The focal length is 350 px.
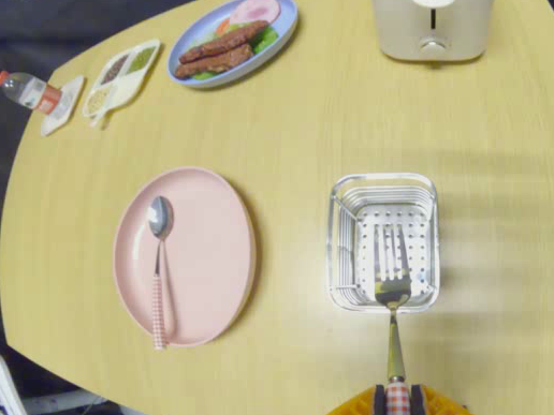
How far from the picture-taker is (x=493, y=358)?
0.794ft

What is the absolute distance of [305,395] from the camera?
0.998 feet

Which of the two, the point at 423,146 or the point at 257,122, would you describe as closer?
the point at 423,146

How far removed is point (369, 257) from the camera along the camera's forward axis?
0.300 m

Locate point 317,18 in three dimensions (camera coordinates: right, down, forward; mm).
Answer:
(26, -313, 431)

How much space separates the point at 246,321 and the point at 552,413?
13.30 inches

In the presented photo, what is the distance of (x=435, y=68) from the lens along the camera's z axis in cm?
34.4

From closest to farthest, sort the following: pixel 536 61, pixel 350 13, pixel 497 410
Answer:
pixel 497 410
pixel 536 61
pixel 350 13

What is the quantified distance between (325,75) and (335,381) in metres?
0.389

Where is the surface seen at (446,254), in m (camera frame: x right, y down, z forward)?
(0.153, 0.049, 0.286)

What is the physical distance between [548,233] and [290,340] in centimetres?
28.5

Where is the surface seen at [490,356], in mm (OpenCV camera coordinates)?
(185, 159, 244)

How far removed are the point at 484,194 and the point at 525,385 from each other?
0.225 m

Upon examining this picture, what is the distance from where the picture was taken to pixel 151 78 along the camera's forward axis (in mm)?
519

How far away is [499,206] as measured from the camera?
0.914ft

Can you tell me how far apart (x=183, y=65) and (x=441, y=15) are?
355mm

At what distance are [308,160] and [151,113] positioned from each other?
0.286m

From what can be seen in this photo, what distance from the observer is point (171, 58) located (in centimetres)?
46.9

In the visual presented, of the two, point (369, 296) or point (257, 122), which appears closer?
point (369, 296)

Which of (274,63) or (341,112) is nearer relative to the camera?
(341,112)

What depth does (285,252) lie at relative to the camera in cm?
34.9

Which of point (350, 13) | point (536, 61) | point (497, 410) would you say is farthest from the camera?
point (350, 13)

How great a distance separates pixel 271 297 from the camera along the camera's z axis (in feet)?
1.124
